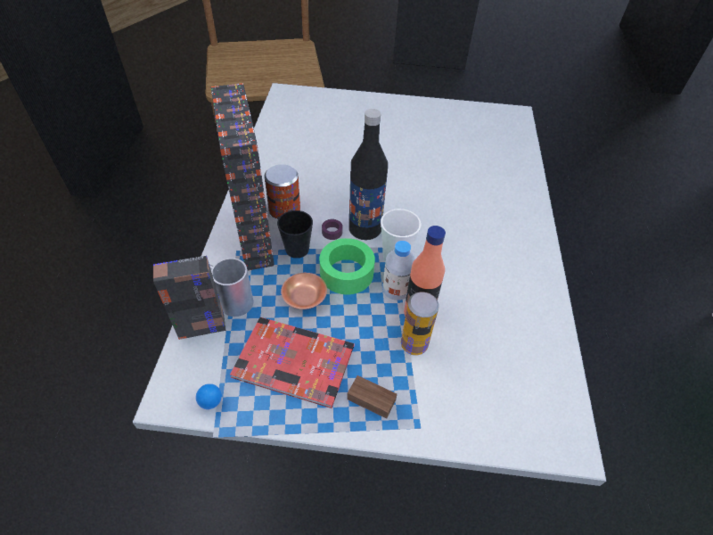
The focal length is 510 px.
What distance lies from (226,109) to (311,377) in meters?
0.500

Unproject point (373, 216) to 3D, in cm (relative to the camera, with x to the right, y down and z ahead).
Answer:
(3.7, -11.0, 108.7)

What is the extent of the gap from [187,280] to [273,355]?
0.208 m

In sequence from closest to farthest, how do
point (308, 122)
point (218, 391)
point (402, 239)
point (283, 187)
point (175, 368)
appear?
point (218, 391) < point (175, 368) < point (402, 239) < point (283, 187) < point (308, 122)

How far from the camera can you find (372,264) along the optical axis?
103.0 cm

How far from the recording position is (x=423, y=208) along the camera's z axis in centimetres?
121.3

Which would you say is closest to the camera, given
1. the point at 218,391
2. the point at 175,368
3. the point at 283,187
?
the point at 218,391

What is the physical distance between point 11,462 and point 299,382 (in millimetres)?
1089

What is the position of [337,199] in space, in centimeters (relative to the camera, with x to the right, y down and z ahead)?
(-4.6, -16.5, 122.3)

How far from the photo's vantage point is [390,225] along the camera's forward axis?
1.076 metres

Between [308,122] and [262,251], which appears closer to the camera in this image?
[262,251]

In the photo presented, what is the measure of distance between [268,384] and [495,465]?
404 mm

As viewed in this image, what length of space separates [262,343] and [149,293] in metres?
1.058

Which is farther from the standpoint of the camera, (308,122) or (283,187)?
(308,122)

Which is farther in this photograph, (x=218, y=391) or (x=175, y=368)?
(x=175, y=368)

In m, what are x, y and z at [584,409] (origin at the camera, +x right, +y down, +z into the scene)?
(0.402, 0.251, 0.894)

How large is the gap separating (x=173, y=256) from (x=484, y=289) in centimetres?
132.0

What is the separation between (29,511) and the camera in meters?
1.357

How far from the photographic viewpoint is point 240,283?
92.9 centimetres

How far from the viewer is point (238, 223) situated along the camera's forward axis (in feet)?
3.155

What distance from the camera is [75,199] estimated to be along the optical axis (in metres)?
2.133

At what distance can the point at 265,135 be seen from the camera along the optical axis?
1376 mm

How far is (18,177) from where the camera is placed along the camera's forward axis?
2.207 meters
